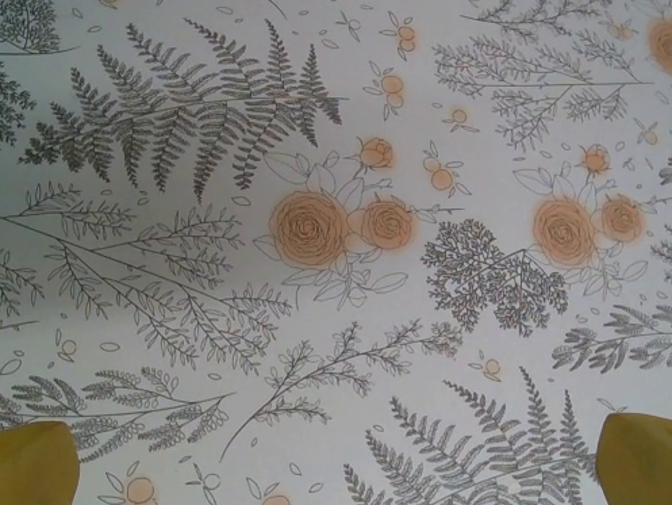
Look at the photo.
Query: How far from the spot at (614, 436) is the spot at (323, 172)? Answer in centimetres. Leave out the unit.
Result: 20.4
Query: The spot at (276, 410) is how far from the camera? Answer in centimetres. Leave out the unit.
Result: 23.9
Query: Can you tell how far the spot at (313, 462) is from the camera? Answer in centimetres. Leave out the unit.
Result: 23.7
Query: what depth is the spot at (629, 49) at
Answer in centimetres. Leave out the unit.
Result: 34.8
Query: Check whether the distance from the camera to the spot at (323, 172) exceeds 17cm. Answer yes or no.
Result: Yes.
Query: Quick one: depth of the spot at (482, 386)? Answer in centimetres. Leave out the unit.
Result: 26.5
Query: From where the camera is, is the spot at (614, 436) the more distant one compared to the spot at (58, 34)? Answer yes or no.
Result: No.
